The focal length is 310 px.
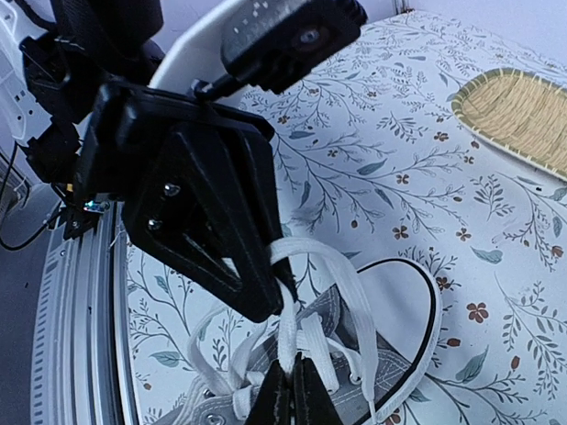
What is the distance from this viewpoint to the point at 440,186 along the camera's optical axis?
266 millimetres

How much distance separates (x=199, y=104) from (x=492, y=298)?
229 millimetres

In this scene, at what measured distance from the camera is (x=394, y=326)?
16.5cm

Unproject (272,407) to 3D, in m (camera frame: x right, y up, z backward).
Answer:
(-0.003, -0.047, -0.066)

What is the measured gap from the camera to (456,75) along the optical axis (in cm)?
37.1

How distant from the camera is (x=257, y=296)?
11.5 cm

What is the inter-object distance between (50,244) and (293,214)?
1.307 feet

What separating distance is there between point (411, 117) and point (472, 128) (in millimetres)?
99

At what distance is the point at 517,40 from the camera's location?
0.395m

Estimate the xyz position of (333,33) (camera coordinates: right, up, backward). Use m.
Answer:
(0.019, 0.068, -0.105)

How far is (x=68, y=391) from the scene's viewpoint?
0.765ft

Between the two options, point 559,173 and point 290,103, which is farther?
point 290,103

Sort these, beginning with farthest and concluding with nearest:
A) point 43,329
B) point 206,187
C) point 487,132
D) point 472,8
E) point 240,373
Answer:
point 472,8 > point 43,329 > point 487,132 > point 240,373 > point 206,187

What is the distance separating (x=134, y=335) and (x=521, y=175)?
40.5cm

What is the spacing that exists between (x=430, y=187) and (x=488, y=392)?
0.184 m

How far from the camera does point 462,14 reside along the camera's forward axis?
483 mm

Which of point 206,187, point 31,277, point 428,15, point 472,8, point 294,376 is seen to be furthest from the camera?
point 428,15

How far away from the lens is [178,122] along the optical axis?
0.116 m

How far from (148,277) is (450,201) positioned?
0.305 m

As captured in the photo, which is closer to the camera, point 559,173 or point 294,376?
point 294,376

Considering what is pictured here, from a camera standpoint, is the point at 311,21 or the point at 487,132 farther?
the point at 487,132

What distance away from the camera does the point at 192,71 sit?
0.407 ft

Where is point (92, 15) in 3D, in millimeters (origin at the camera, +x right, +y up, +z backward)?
(-98, 100, -116)
